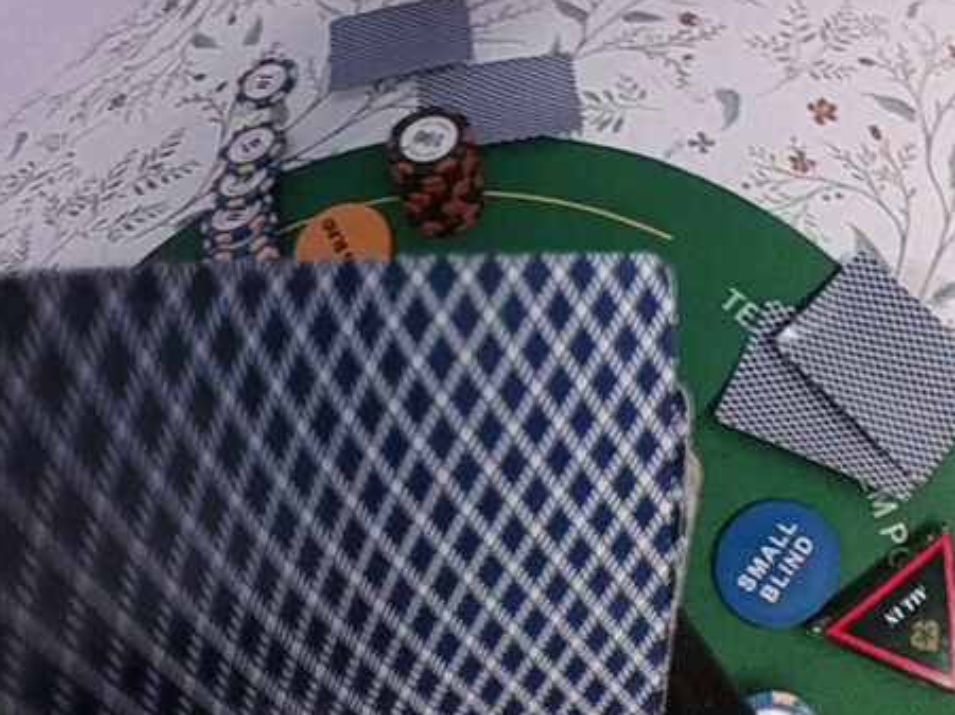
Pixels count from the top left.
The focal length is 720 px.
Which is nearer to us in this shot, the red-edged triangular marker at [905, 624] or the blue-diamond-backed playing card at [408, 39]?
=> The red-edged triangular marker is closer to the camera.
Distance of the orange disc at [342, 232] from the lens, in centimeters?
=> The depth is 34.2 centimeters.
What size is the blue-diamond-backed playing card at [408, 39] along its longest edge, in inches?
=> I'd say 3.3 inches.
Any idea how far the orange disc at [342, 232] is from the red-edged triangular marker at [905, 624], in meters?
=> roughly 0.296 meters
